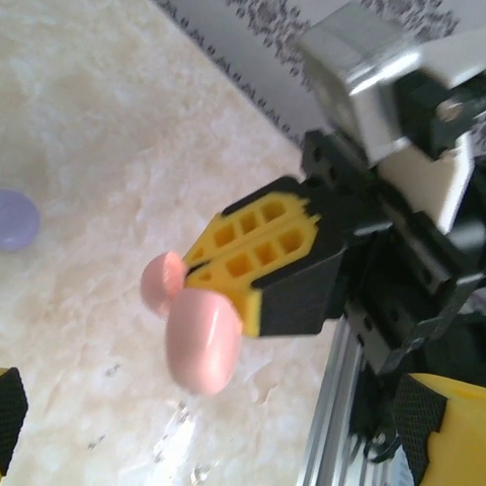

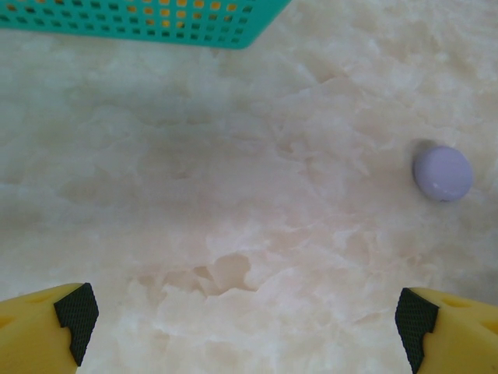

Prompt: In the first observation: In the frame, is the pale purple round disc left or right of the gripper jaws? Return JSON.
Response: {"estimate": "left"}

